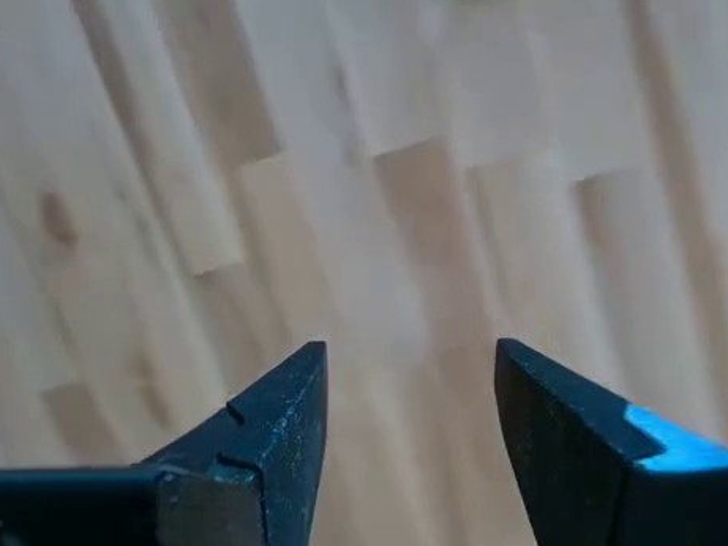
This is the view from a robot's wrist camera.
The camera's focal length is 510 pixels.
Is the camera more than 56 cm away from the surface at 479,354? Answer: no
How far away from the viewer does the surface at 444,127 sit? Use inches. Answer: 10.4
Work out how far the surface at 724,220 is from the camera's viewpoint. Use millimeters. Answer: 252
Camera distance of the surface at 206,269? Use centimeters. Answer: 30.3
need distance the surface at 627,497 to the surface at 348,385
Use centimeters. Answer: 25.0
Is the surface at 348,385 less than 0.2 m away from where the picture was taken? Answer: no
